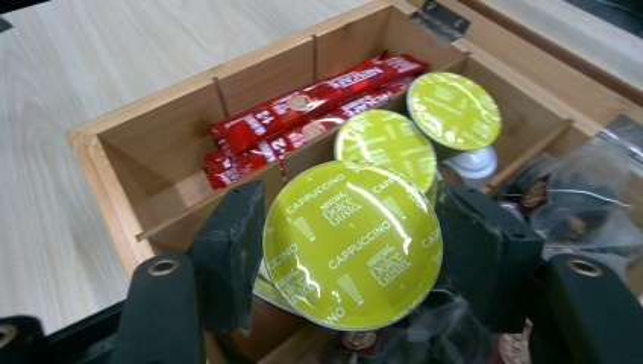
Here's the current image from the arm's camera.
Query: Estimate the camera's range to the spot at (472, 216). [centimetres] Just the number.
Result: 8.0
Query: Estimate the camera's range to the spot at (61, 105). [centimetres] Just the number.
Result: 27.7
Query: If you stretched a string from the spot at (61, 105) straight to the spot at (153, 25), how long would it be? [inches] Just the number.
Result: 4.9
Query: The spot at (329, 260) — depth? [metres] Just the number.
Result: 0.087
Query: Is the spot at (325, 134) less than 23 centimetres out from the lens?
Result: Yes
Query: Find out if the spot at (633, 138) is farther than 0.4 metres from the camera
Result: No
